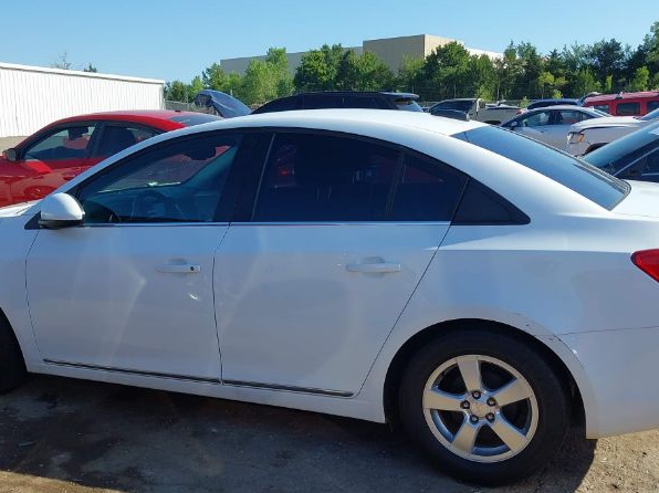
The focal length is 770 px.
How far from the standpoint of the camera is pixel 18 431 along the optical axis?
4097mm

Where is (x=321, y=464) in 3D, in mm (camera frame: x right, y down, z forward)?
(-41, 1071, 3756)

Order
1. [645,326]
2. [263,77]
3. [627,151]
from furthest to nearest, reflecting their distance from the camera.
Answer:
[263,77] > [627,151] > [645,326]

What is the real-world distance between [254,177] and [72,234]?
1089mm

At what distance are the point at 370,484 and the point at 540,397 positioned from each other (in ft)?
2.86

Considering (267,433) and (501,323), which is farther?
(267,433)

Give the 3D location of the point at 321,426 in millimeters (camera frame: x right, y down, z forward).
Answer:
(-46, 985, 4208)

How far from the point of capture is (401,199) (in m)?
3.62

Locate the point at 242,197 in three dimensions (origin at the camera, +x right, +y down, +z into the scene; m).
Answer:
(-0.44, -0.25, 3.90)

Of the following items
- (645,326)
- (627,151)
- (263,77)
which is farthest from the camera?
(263,77)

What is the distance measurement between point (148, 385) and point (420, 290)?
162cm

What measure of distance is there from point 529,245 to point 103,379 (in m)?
2.37

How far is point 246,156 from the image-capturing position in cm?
397

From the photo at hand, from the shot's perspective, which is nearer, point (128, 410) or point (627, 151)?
point (128, 410)

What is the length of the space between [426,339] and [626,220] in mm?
986

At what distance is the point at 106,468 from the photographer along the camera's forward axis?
3710mm

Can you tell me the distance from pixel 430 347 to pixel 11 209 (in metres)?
2.83

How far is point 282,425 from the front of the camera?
4.21m

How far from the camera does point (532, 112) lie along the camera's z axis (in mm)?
20224

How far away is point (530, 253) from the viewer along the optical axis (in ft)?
10.9

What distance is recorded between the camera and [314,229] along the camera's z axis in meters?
3.69

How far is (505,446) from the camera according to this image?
11.3 ft

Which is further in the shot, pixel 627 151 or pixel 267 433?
pixel 627 151
